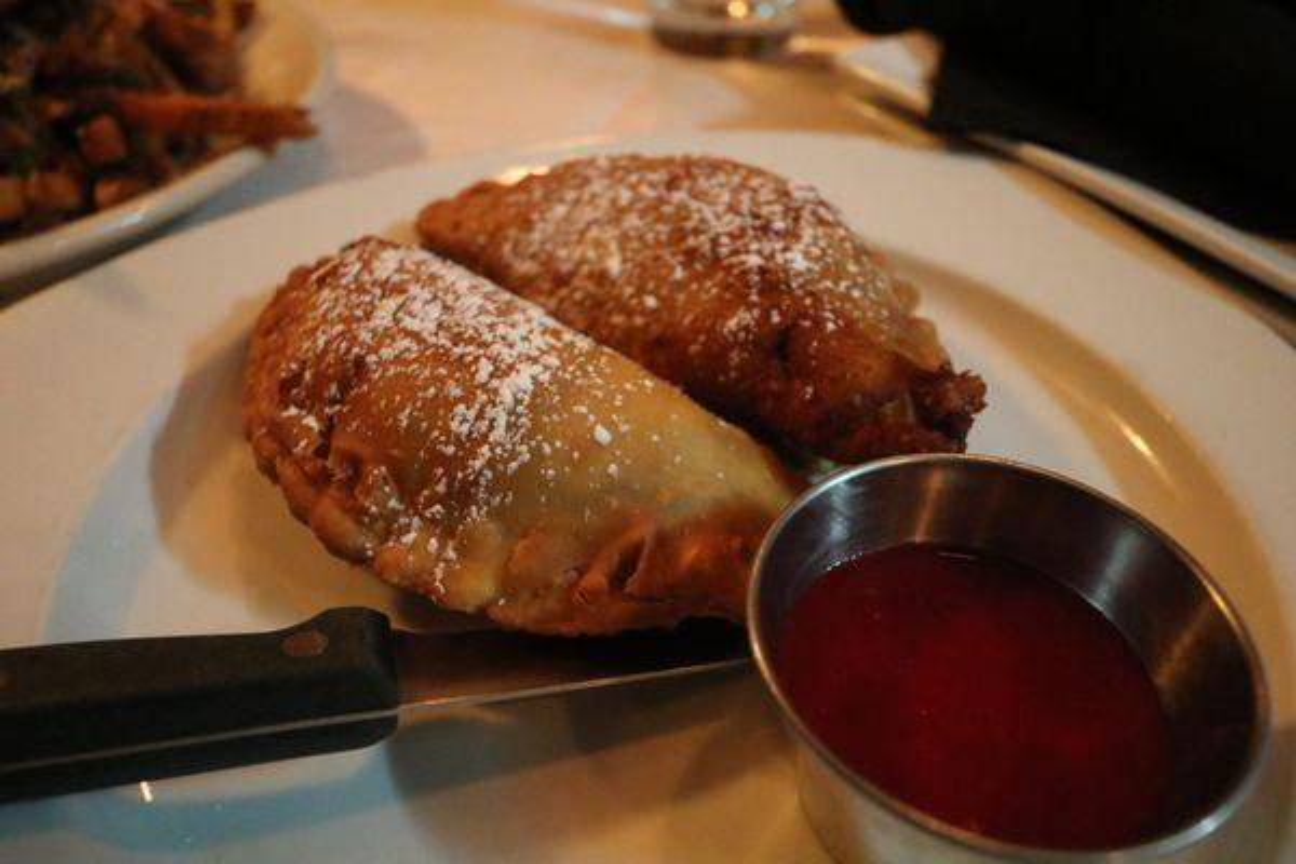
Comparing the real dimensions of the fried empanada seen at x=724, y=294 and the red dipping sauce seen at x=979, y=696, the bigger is the fried empanada.
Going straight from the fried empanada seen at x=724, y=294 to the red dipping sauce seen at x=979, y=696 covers 86 millimeters.
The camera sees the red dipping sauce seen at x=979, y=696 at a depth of 192 millimeters.
